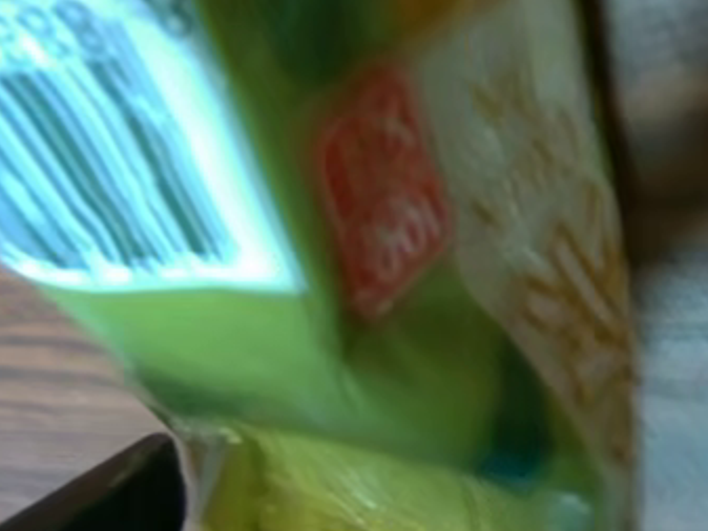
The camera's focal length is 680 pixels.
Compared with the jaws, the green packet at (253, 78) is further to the left in the image.
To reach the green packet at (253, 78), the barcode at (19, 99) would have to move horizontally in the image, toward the right.
